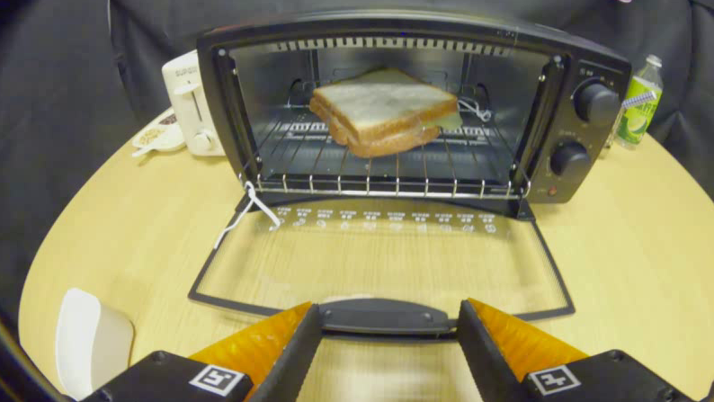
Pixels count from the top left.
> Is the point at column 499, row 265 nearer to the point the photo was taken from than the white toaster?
Yes
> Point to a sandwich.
column 384, row 111
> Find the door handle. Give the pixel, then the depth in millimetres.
column 388, row 317, 145 mm
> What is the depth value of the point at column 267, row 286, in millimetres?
220
